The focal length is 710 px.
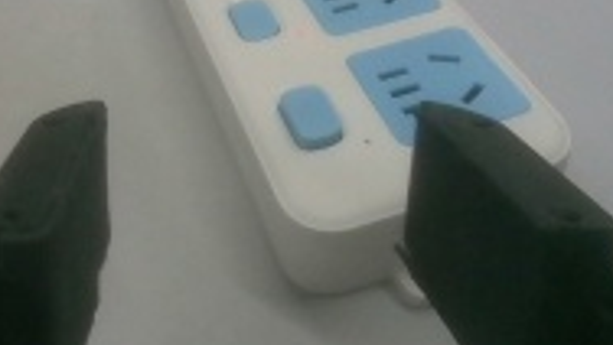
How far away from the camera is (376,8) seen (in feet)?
0.652

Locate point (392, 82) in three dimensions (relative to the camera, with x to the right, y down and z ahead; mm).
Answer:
(21, -23, 180)

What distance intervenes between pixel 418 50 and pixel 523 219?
0.116m

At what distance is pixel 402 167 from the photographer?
0.163 metres

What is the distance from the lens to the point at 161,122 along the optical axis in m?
0.212

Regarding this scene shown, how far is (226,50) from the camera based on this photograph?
0.190 meters

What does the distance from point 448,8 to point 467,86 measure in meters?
0.031

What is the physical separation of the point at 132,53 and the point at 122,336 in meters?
0.103

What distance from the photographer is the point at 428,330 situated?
17.2 centimetres

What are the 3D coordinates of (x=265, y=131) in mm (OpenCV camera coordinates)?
(-10, -10, 171)

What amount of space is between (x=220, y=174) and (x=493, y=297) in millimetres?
125

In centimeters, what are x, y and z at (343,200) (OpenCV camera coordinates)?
(0.7, 0.6, 15.8)

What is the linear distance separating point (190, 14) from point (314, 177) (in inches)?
2.78

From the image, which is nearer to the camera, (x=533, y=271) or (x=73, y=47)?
(x=533, y=271)

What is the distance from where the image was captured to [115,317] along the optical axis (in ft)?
0.560

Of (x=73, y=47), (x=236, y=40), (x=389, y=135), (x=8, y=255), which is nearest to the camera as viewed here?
(x=8, y=255)

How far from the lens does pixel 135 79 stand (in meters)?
0.223

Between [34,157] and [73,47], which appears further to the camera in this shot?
[73,47]

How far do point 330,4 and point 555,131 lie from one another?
6.9 cm

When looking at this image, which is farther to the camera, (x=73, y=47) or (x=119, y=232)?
(x=73, y=47)

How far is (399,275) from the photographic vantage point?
0.173 m

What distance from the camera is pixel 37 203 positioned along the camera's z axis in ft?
0.238

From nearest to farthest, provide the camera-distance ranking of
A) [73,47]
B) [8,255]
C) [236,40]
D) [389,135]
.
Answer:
[8,255], [389,135], [236,40], [73,47]
